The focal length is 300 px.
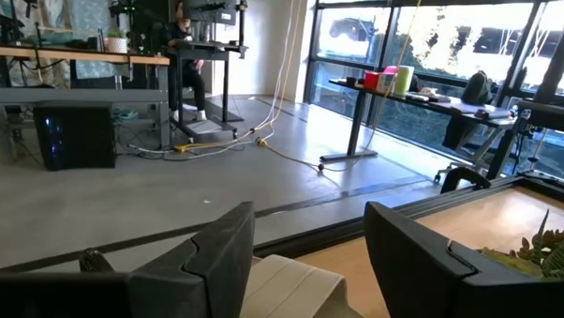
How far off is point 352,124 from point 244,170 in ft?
4.13

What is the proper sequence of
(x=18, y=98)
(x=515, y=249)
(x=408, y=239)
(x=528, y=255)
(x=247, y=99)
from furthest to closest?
(x=247, y=99), (x=18, y=98), (x=515, y=249), (x=528, y=255), (x=408, y=239)

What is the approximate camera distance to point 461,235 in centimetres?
45.3

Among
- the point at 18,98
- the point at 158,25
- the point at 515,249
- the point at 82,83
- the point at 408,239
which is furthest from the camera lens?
the point at 82,83

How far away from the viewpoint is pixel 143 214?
1.91 meters

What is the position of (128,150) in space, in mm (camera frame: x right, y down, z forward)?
(-1377, -75, 2715)

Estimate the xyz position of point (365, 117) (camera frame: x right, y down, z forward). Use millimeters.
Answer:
(1097, -538, 3975)

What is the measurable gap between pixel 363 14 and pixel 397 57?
86.5 centimetres

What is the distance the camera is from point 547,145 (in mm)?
2492

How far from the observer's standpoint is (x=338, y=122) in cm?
454.0

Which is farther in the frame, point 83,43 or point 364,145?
point 364,145

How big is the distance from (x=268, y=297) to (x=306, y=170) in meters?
2.60

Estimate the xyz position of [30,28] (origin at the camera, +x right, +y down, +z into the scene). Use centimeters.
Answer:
(-218.4, -112.9, 263.0)

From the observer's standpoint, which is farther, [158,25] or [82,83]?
[82,83]

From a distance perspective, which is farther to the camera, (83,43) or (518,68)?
(518,68)

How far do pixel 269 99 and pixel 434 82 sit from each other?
2.67 meters

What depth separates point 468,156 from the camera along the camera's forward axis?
2628 millimetres

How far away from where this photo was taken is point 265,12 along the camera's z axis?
4691mm

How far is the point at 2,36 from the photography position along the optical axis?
231.3 cm

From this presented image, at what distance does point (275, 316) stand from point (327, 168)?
107.98 inches

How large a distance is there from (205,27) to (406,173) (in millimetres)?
2431

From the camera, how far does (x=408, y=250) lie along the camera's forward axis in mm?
76

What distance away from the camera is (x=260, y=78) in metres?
5.09
